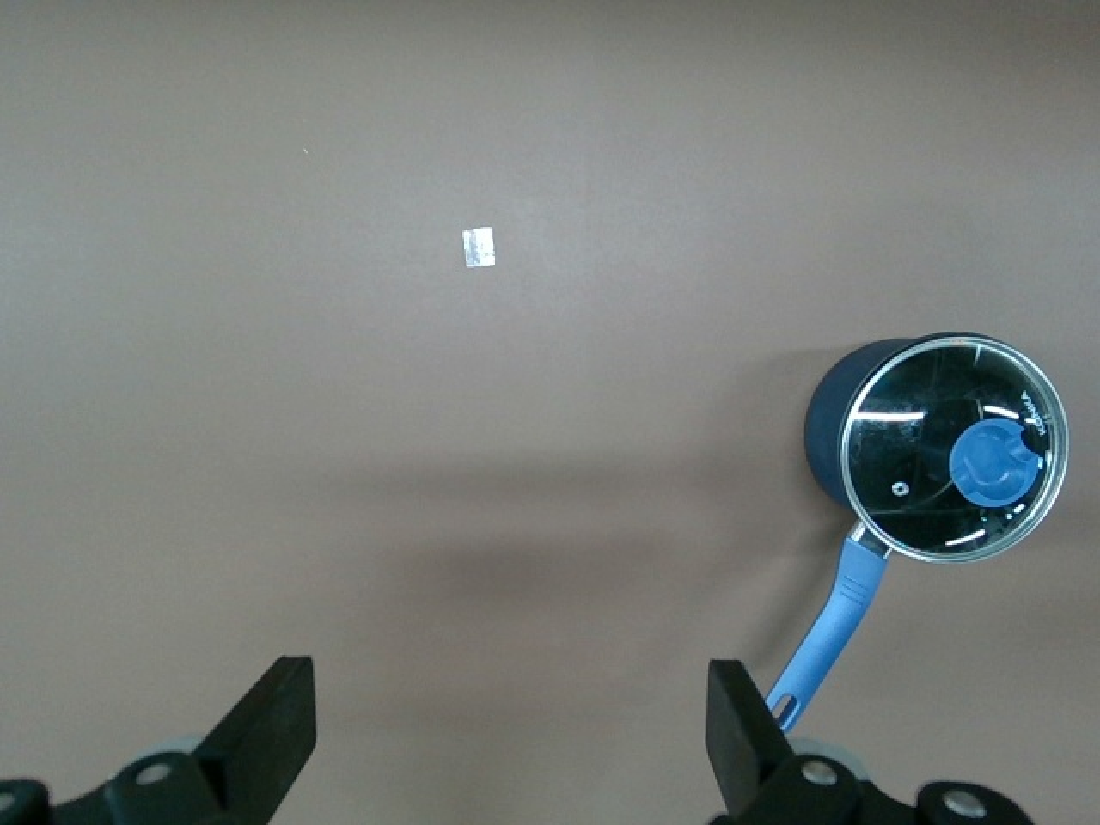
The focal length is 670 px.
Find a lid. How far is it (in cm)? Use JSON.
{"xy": [956, 433], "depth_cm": 47.1}
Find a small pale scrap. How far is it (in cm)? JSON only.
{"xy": [475, 239], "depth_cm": 54.9}
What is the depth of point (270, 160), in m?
0.54
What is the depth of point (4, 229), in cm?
54.2
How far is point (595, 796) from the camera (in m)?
0.61
